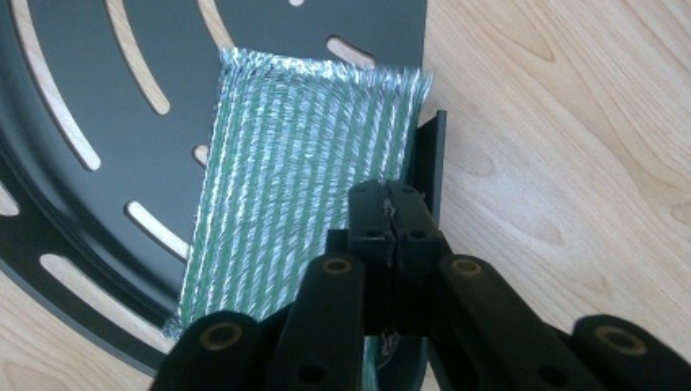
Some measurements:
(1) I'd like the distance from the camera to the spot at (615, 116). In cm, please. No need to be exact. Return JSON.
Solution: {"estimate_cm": 18}
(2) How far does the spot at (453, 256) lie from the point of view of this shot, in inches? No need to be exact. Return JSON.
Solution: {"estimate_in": 3}
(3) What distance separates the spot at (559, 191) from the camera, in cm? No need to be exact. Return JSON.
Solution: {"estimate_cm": 18}
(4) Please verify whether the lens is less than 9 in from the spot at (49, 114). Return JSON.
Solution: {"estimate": true}
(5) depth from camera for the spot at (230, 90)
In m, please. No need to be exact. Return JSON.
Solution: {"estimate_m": 0.16}
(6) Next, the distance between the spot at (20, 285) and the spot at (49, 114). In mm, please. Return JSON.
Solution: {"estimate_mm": 80}
